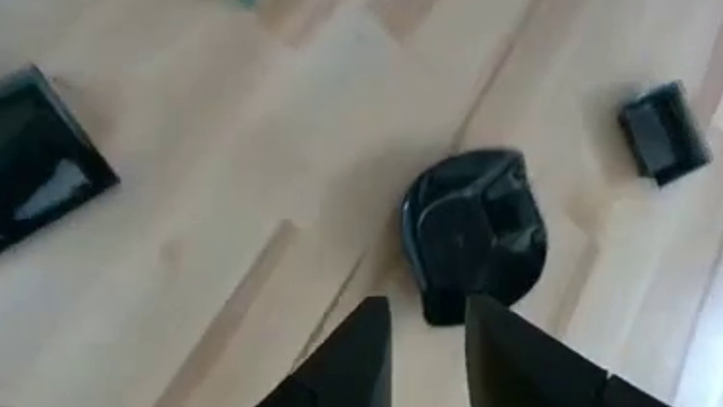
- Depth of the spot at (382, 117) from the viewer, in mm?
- 351 mm.
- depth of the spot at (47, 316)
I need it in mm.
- 267 mm.
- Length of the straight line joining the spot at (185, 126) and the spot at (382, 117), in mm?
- 107 mm.
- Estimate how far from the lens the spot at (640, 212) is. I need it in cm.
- 41.4 cm.
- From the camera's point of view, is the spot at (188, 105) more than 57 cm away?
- No.
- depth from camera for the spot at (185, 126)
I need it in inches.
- 12.1 in.
